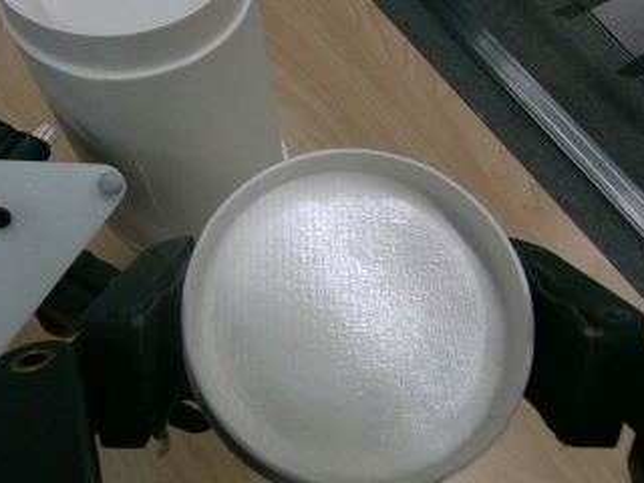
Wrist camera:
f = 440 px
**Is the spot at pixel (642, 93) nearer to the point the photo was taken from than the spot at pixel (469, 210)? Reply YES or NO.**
NO

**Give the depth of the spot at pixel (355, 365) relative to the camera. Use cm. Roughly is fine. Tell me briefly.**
Roughly 8 centimeters from the viewpoint.

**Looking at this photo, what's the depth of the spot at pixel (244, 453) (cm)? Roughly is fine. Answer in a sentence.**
The depth is 7 centimeters.

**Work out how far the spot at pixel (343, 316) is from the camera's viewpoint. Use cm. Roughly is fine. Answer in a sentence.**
It's about 8 centimeters away.

